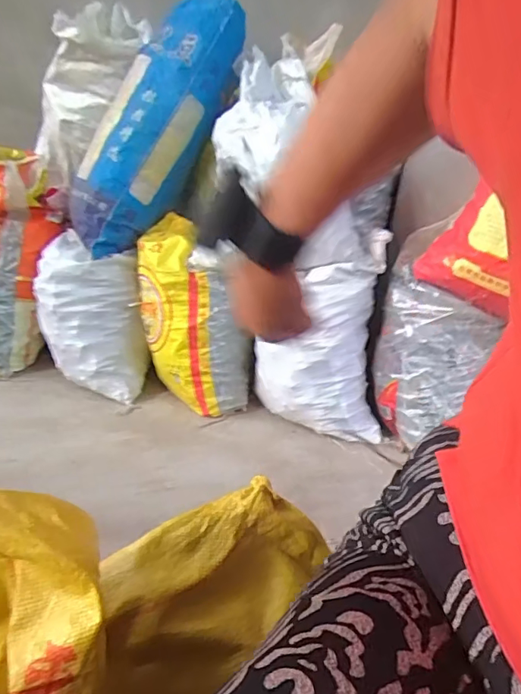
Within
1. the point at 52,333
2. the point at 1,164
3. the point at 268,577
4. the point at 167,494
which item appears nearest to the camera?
the point at 268,577

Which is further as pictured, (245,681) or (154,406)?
(154,406)

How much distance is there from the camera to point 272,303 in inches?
18.10

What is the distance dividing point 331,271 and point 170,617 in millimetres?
835

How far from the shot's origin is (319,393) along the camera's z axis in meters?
1.192

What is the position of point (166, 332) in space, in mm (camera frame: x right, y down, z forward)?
(-224, -32, 1230)

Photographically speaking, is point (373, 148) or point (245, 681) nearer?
point (245, 681)

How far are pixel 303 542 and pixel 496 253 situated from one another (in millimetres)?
739

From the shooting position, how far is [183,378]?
1.246 m

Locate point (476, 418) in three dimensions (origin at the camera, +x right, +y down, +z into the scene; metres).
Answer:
(0.123, 0.041, 0.287)

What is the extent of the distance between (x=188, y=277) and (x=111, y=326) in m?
0.241

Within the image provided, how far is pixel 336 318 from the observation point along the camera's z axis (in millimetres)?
1174

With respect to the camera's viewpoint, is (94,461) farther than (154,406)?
No

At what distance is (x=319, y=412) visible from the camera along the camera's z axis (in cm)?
120.1

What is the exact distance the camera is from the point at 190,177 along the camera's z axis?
1317mm

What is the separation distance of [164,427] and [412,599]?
3.301 ft

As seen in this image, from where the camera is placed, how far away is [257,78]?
1.234 metres

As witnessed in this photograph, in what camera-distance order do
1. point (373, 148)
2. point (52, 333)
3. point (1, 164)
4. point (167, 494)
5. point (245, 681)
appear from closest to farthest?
point (245, 681)
point (373, 148)
point (167, 494)
point (1, 164)
point (52, 333)

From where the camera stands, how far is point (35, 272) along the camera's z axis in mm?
1266

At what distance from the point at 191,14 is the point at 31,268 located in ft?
2.228

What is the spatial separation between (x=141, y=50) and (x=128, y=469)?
3.066 feet

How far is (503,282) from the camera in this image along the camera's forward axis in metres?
1.032

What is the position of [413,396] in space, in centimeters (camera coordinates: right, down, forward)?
(35.4, 11.5, 117.1)
